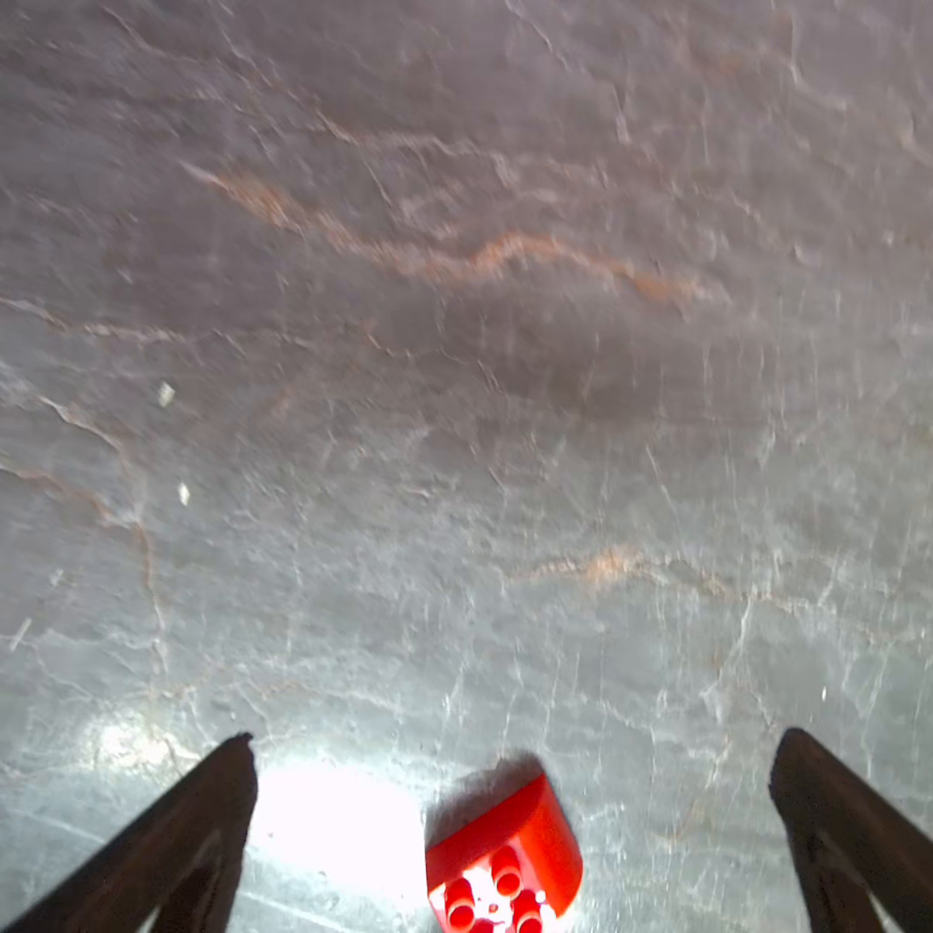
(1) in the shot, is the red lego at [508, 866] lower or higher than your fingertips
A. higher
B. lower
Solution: B.
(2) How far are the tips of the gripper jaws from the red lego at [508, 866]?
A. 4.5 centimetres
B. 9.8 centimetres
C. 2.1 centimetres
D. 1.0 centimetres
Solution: B.
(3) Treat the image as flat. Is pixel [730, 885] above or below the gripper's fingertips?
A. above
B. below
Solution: B.
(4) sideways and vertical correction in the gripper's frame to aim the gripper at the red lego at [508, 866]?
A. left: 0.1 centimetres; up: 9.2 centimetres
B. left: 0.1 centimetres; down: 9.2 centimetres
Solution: B.
